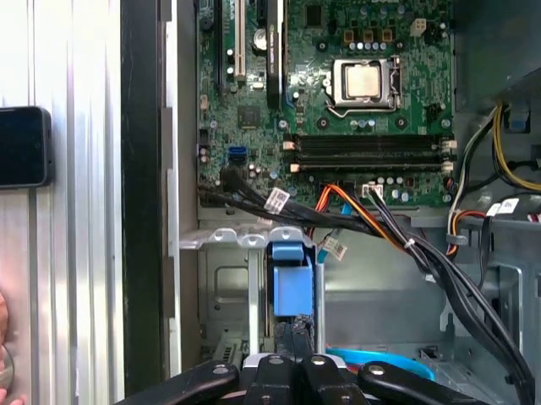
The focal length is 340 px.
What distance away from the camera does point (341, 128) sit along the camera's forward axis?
0.319 meters

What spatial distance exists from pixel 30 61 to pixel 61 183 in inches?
5.10

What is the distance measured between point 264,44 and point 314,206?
160mm

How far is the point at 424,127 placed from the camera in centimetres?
32.0

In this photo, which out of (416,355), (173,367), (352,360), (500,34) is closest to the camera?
(173,367)

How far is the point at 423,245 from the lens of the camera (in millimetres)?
266

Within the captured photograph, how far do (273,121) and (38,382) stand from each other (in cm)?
35.7

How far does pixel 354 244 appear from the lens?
1.105 feet

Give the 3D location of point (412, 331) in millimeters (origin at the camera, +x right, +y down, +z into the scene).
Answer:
(145, 127, 337)

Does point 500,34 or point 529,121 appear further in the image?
point 529,121

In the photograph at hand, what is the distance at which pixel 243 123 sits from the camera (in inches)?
12.53

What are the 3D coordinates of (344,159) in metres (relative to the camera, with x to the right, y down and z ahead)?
(0.069, -0.043, 0.312)

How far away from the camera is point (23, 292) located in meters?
0.338

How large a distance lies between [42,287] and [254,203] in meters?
0.248

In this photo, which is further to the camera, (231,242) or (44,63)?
(44,63)

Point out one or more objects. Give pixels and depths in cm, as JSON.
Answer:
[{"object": "disk", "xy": [292, 287], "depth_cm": 18.1}]

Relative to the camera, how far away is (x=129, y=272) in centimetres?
16.3

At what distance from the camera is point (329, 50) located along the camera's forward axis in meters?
0.320
